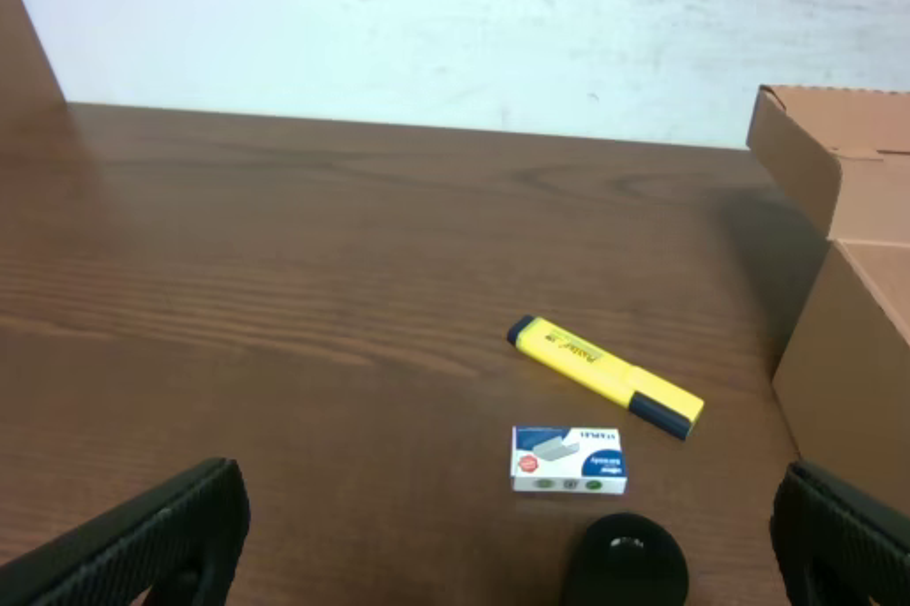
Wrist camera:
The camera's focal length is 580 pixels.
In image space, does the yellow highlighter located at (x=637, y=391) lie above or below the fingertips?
The yellow highlighter located at (x=637, y=391) appears above the fingertips in the image.

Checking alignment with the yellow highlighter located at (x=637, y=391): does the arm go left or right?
Right for the yellow highlighter located at (x=637, y=391).

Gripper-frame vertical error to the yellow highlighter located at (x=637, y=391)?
Go 111 mm down.

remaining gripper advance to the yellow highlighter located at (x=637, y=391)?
Looks like 180 mm.

